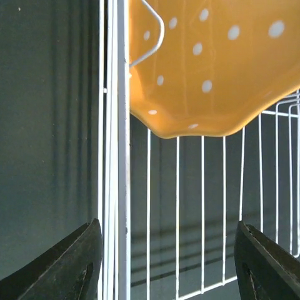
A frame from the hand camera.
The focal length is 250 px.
1. Could you figure out which of the spot at (271, 175) and the small orange plate at (229, 63) is farther away?
the spot at (271, 175)
2. Estimate how far from the lens the spot at (269, 117) is.
~0.330 meters
3. I'd like the distance from the camera to the spot at (247, 112).
~0.128 meters
4. distance from camera to the spot at (60, 231)?
~0.206 meters
5. Depth difference? the spot at (297, 11) vs. the spot at (90, 241).
~0.020 meters
6. Along the viewing direction, how far away is the spot at (217, 112)?
~0.146 meters
